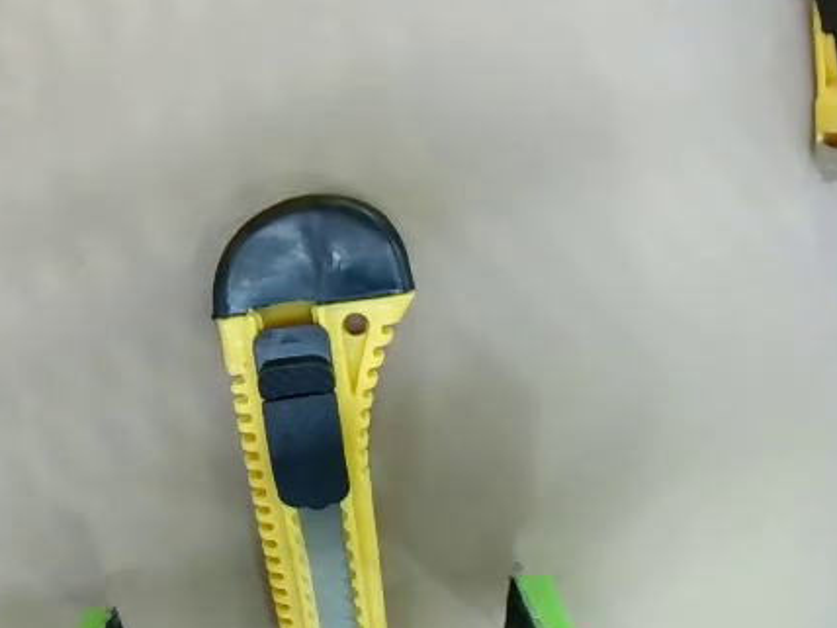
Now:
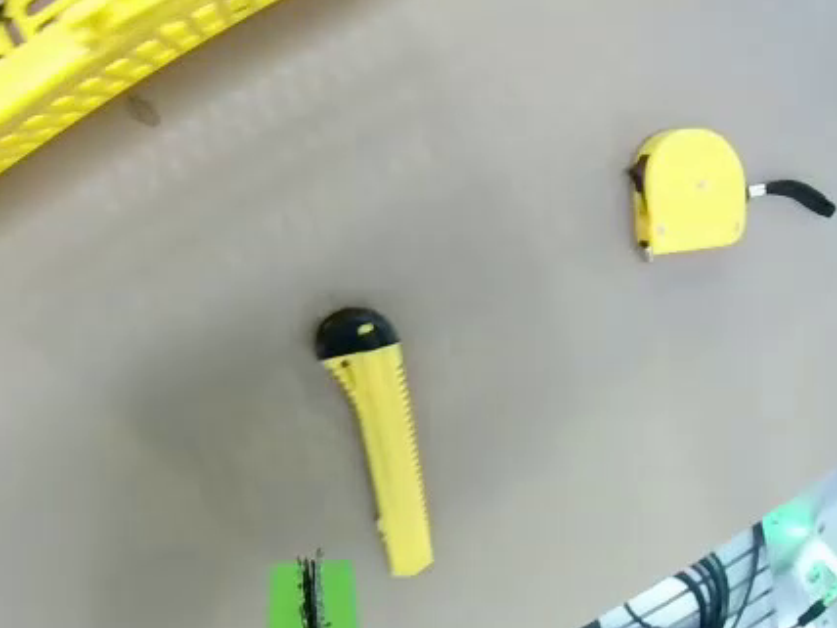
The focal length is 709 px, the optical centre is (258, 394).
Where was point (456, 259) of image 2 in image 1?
[417, 76]
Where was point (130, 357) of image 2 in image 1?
out of view
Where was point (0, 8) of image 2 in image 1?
out of view
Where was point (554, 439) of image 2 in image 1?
[580, 544]
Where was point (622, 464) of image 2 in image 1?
[701, 612]
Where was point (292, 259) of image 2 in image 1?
[36, 37]
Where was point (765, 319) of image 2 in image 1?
out of view
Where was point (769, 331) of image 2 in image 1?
out of view
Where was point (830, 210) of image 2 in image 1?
out of view
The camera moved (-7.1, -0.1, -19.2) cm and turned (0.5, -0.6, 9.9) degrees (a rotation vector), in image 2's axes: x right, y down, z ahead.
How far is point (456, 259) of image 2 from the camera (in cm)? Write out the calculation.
In image 1: (417, 76)
Lens distortion: too large to triangulate
Estimated depth: about 31.5 cm
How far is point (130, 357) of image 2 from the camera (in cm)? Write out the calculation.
In image 1: out of view, so can't triangulate
Estimated depth: about 33.9 cm
